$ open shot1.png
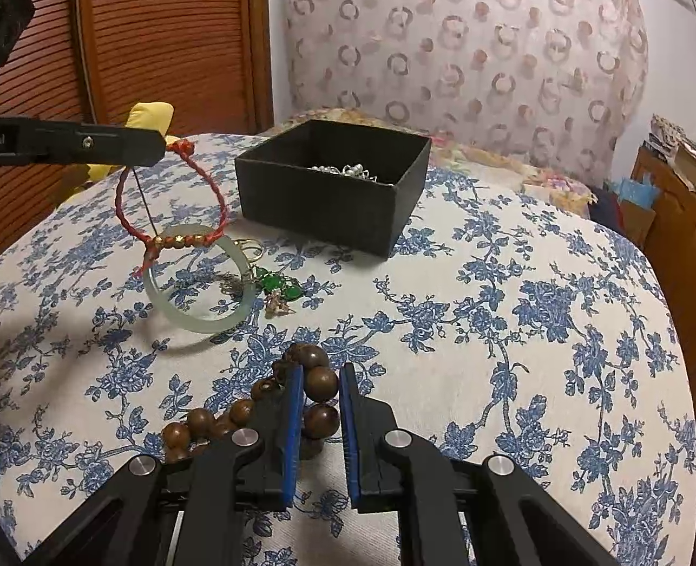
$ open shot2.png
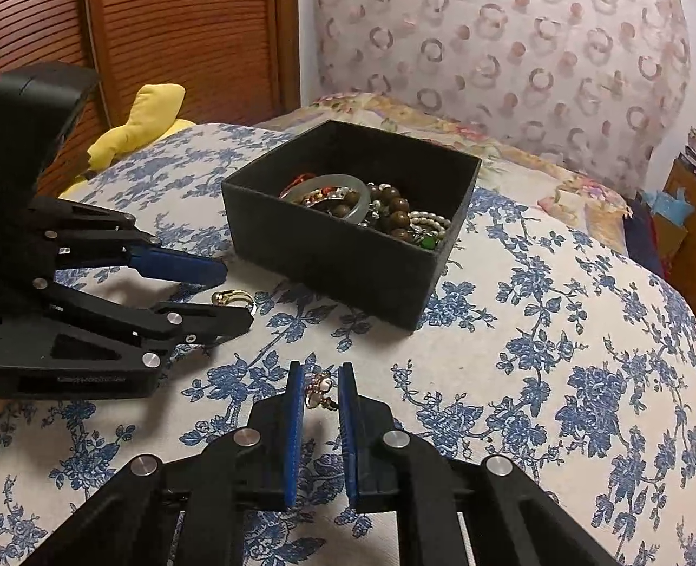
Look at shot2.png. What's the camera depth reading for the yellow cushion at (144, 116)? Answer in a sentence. Along the camera's viewing axis, the yellow cushion at (144, 116) is 49.5 cm out.
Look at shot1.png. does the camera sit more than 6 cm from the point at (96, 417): yes
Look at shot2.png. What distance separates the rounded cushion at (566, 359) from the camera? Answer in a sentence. The rounded cushion at (566, 359) sits 16.9 cm from the camera.
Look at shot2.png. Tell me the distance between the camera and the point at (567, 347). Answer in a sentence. The distance from the camera to the point at (567, 347) is 17.6 cm.
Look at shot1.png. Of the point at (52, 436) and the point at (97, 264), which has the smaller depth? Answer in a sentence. When the point at (52, 436) and the point at (97, 264) are compared by distance to the camera, the closer is the point at (52, 436).
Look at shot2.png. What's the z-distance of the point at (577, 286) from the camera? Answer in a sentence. The distance from the camera to the point at (577, 286) is 21.4 cm.
